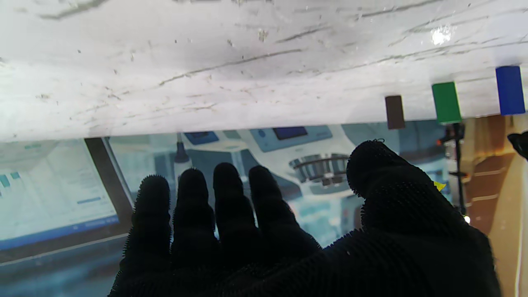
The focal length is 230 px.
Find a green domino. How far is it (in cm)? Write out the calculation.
Location: (444, 90)
Opposite edges: (435, 105), (458, 101)
Size in pixels = √((458 - 435)² + (105 - 101)²) = 23 px
Actual size ≈ 2.4 cm
Depth = focal length × actual size / size in pixels = 230 × 2.4 / 23 = 24.0 cm
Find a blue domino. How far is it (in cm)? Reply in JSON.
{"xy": [508, 72], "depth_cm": 19.6}
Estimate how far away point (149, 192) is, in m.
0.120
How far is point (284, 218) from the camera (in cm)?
10.9
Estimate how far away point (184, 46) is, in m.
0.112
